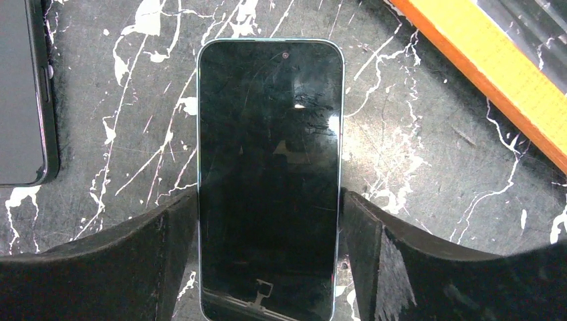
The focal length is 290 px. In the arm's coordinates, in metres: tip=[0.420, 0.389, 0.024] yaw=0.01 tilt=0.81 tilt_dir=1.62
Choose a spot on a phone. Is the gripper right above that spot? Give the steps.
Phone: pixel (271, 160)
Going straight down, the gripper lands at: (268, 197)
Error right in the image ~ 0.002 m
Error up in the image ~ 0.019 m
Image right, in the arm's axes = (cos(yaw), sin(yaw)) = (cos(0.01), sin(0.01)) = (1.000, 0.010)
Image up, in the arm's axes = (-sin(yaw), cos(yaw)) = (-0.010, 1.000)
Move = error right * image right + error up * image up = 0.002 * (1.000, 0.010) + 0.019 * (-0.010, 1.000) = (0.002, 0.019) m
New position = tip + move = (0.420, 0.389) + (0.002, 0.019) = (0.422, 0.408) m
Length of the move = sqrt(0.002**2 + 0.019**2) = 0.019 m
Lined up (within 0.02 m)? 0.019 < 0.02, so yes
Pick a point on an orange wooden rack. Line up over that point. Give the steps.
Orange wooden rack: pixel (494, 73)
Going straight down, the gripper lands at: (268, 197)
Error right in the image ~ 0.099 m
Error up in the image ~ 0.057 m
Image right, in the arm's axes = (cos(yaw), sin(yaw)) = (cos(0.01), sin(0.01)) = (1.000, 0.010)
Image up, in the arm's axes = (-sin(yaw), cos(yaw)) = (-0.010, 1.000)
Move = error right * image right + error up * image up = 0.099 * (1.000, 0.010) + 0.057 * (-0.010, 1.000) = (0.098, 0.058) m
New position = tip + move = (0.420, 0.389) + (0.098, 0.058) = (0.518, 0.447) m
Length of the move = sqrt(0.098**2 + 0.058**2) = 0.114 m
Already lined up (within 0.02 m)? 0.114 >= 0.02, so no
